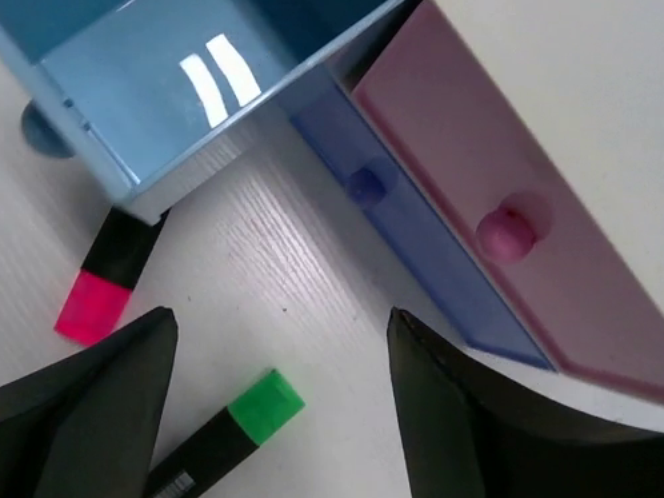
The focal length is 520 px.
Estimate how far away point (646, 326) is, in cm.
15.0
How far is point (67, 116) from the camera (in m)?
0.12
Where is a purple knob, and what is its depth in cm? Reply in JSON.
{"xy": [506, 235], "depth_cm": 16.8}
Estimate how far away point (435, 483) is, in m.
0.10
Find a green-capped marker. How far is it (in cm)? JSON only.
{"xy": [254, 417], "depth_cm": 26.4}
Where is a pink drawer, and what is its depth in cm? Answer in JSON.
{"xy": [450, 126], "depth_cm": 16.1}
